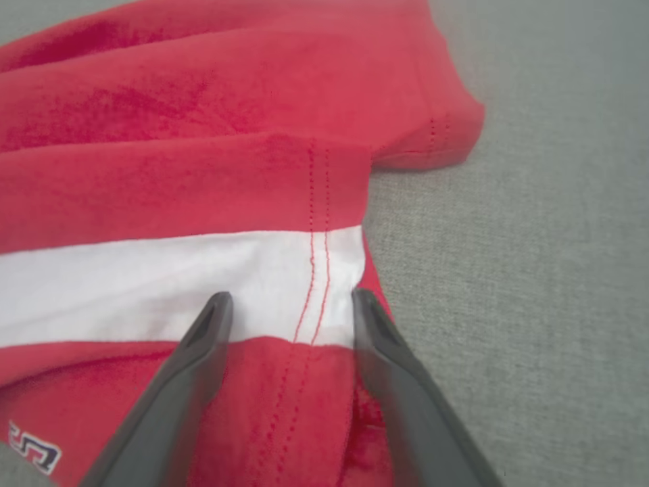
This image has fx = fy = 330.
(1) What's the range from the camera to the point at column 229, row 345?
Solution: 97 mm
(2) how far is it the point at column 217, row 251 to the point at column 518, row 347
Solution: 99 mm
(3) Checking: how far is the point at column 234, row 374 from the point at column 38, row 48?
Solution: 178 mm
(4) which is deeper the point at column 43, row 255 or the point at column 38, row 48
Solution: the point at column 38, row 48
